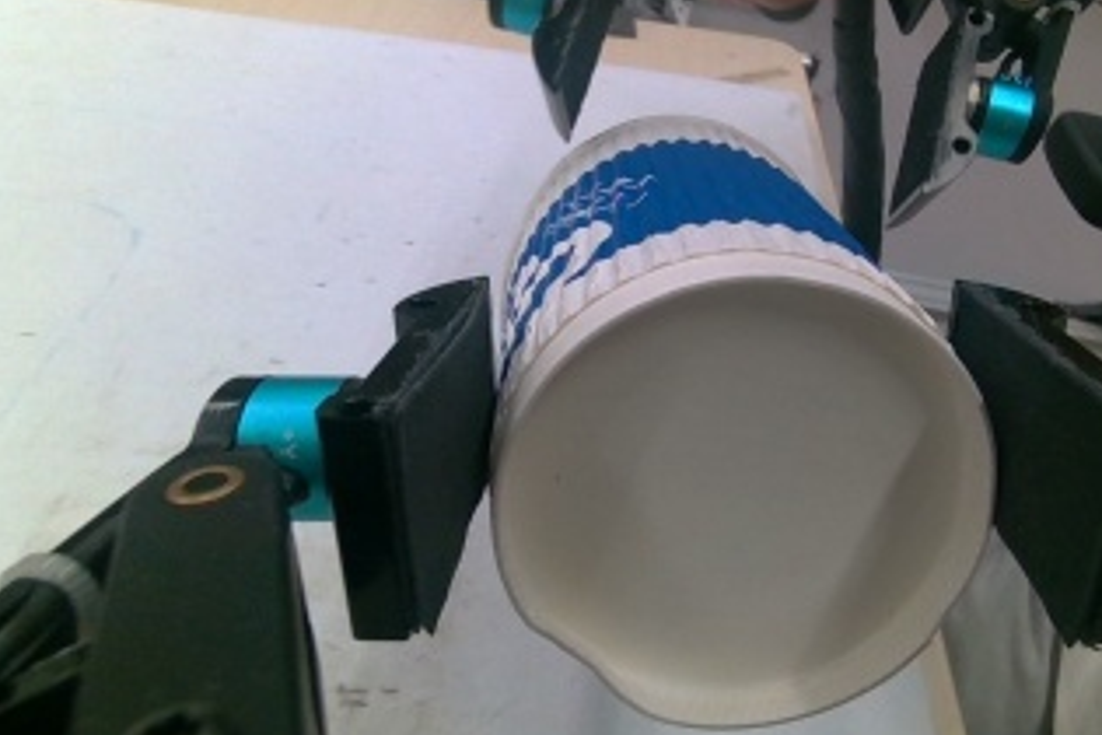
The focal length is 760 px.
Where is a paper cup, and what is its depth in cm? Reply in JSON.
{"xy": [739, 477], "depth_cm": 8.7}
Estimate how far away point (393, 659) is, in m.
0.211
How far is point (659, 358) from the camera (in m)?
0.081
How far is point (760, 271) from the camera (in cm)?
7.9
